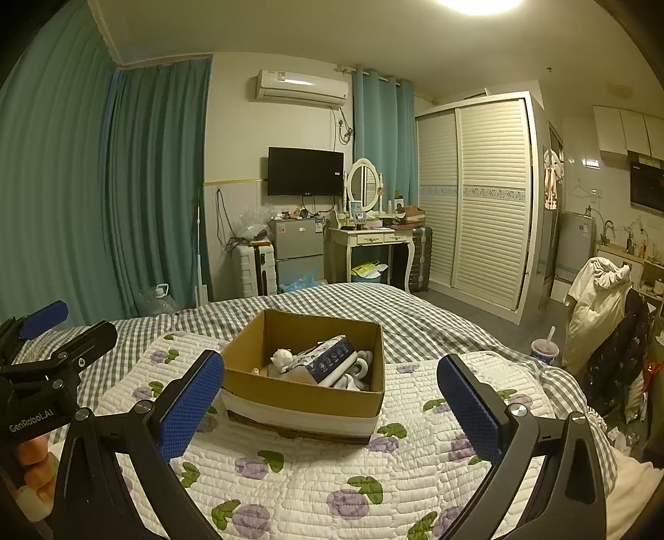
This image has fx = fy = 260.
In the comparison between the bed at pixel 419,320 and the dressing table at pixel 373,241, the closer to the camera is the bed.
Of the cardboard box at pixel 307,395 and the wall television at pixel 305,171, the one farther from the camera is the wall television.
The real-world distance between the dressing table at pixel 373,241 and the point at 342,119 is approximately 131 cm.
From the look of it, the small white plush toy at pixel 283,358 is 39 cm from the camera.
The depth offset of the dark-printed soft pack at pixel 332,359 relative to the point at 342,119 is -188 cm.
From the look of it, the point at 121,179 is 148 cm from the camera.
